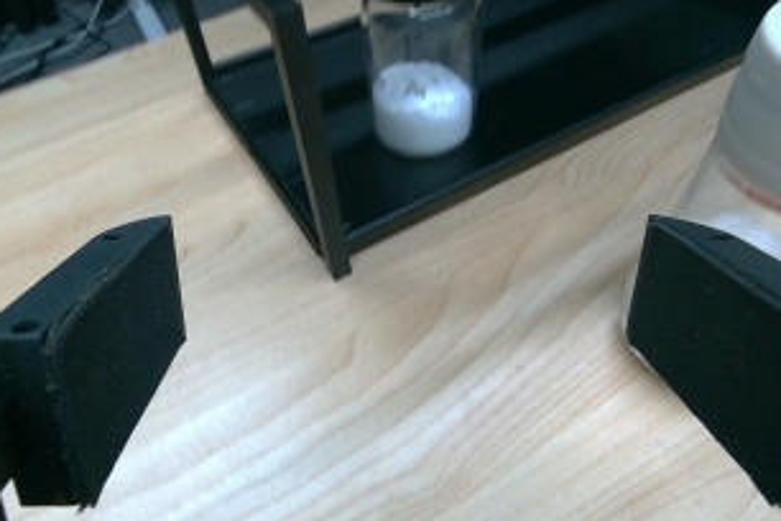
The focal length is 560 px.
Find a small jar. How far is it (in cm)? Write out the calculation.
Location: (422, 44)
Edges: (371, 47), (478, 47)
Apparent size = 478 - 371 = 107 px
Real size ≈ 5.2 cm
Distance = focal length × real size / apparent size = 560 × 5.2 / 107 = 27.2 cm
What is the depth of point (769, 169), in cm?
13.3
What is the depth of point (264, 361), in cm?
22.6
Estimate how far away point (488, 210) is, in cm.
27.5
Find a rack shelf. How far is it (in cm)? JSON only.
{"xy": [534, 90], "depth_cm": 31.2}
